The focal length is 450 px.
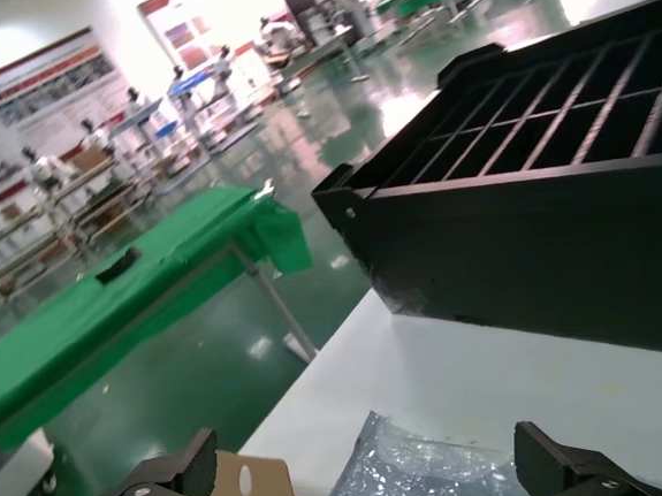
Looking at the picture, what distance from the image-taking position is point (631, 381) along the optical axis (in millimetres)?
311

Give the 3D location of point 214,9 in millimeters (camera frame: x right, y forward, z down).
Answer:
(-1923, 7413, -3940)

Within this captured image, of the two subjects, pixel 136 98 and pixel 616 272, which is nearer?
pixel 616 272

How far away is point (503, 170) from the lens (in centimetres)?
40.7

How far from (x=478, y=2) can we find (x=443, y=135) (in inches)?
276.68

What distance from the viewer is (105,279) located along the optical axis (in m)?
1.28

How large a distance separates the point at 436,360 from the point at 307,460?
0.481 ft

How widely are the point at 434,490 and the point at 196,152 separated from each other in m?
7.63

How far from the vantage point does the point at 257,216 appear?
3.841 ft

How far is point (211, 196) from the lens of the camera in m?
1.48

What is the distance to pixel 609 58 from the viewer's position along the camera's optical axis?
17.99 inches

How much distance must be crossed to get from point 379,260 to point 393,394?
0.418 ft

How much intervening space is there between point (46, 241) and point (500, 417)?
7242mm

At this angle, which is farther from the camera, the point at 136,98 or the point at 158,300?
the point at 136,98

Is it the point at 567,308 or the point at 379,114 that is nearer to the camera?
the point at 567,308

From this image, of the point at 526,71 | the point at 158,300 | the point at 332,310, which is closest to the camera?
the point at 526,71

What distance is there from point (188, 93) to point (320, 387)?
7.59 metres

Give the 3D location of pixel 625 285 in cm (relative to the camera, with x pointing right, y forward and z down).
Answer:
(19.6, 29.7, 2.5)

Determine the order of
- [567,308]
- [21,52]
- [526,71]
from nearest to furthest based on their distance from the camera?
[567,308]
[526,71]
[21,52]

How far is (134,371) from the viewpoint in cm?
255.6

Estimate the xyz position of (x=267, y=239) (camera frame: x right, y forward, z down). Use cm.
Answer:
(-17.1, 122.0, -2.2)

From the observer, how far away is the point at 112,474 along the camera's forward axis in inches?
72.05

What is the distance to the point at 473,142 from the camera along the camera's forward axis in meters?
0.45
